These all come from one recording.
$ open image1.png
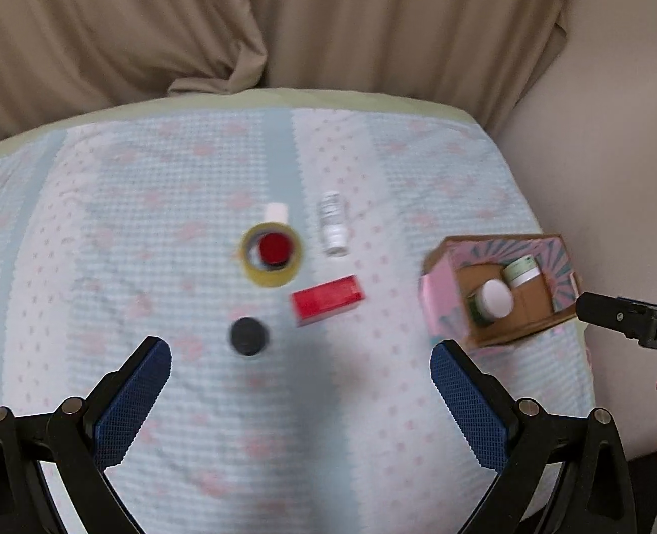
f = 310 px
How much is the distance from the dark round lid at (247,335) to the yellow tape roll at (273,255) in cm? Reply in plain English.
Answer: roughly 12.8 cm
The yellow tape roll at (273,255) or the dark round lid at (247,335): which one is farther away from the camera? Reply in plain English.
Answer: The yellow tape roll, by depth.
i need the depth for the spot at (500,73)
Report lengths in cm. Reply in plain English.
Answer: 73.4 cm from the camera.
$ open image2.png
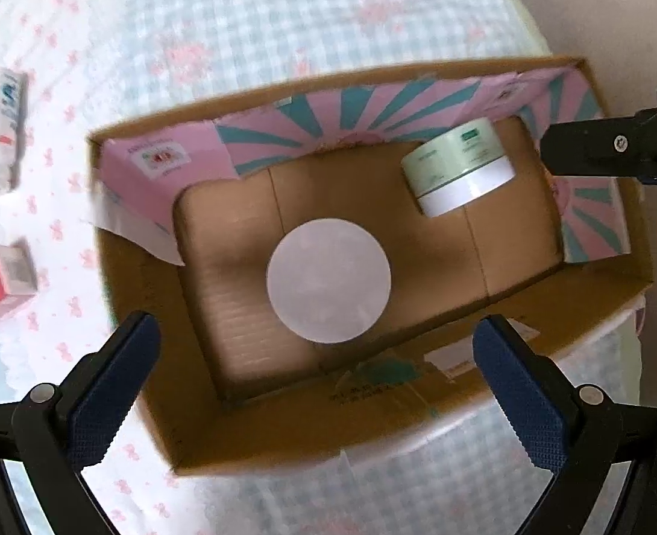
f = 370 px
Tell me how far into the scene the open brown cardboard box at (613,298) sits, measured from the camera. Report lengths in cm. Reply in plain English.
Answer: It's roughly 19.2 cm from the lens.
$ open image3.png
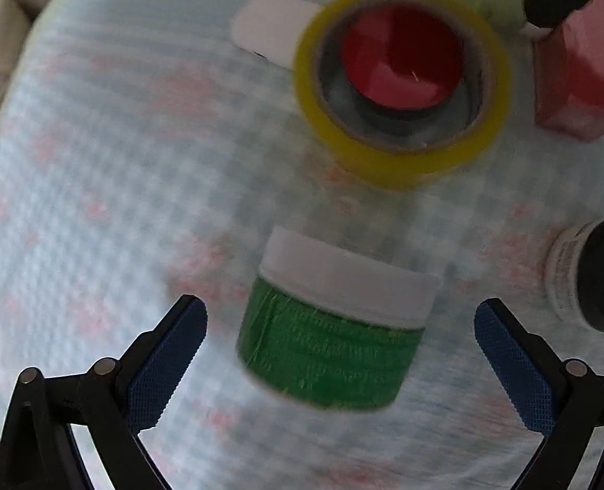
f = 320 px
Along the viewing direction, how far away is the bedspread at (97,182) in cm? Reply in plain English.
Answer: The camera is 18.5 cm from the bedspread at (97,182).
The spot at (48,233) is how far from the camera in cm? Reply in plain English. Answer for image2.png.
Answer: 23.0 cm or so.
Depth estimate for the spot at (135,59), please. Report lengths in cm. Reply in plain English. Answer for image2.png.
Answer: It's roughly 23.6 cm from the lens.
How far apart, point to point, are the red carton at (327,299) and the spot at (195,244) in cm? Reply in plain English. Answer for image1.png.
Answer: I'd say 23.6 cm.
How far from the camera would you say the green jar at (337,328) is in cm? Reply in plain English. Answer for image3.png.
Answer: That's 8.9 cm.
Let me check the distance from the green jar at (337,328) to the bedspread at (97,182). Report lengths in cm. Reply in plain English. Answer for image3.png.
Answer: Around 18.9 cm.
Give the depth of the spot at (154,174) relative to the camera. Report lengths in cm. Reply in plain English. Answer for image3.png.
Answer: About 17.2 cm.
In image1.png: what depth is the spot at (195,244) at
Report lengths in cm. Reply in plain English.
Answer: 47.7 cm from the camera.
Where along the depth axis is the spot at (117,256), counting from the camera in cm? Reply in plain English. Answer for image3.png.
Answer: Maybe 18.0 cm.
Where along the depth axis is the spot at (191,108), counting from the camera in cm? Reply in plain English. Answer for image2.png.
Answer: The camera is 15.3 cm from the spot at (191,108).
